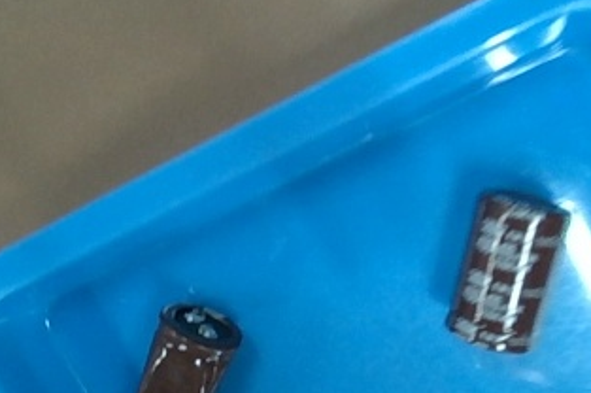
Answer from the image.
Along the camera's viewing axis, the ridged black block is 0.219 m out.
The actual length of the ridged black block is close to 0.048 m.
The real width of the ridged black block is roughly 0.026 m.
